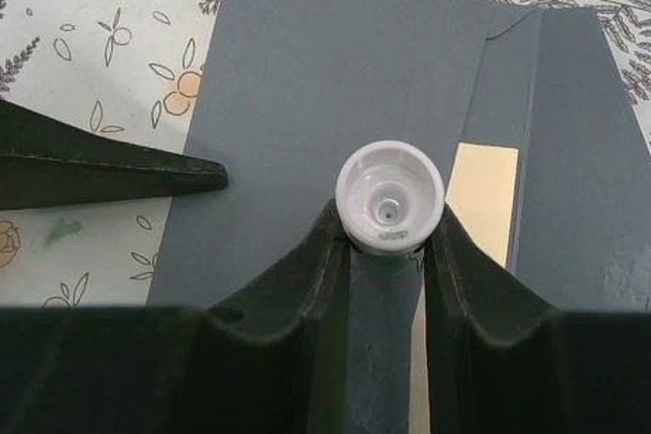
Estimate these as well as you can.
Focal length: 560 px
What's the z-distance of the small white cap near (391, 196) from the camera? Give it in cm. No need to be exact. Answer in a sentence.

Looking through the camera, the small white cap near (391, 196) is about 10cm away.

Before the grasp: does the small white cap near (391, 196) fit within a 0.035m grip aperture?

Yes.

